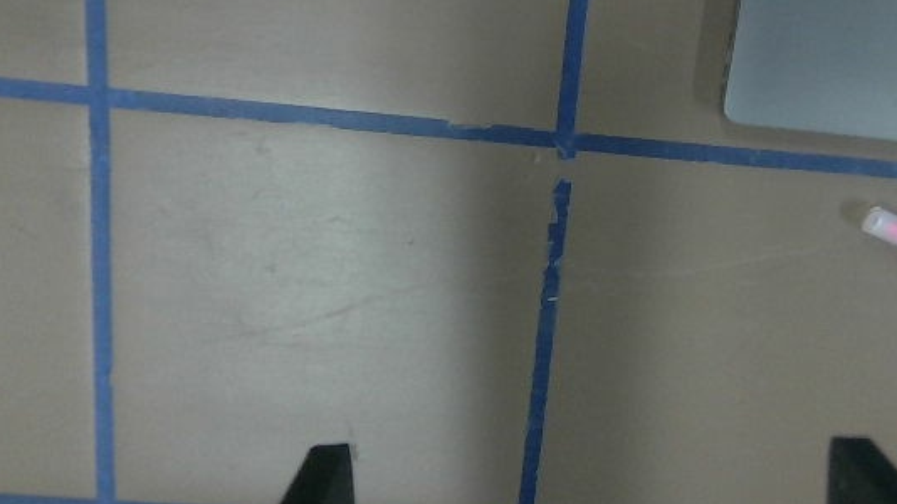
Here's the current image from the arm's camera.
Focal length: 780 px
The pen, left of the hand or right of it?

right

How far in front of the tool tip does the pen sit along the tool axis, ignoring sideways offset?

0.278 m

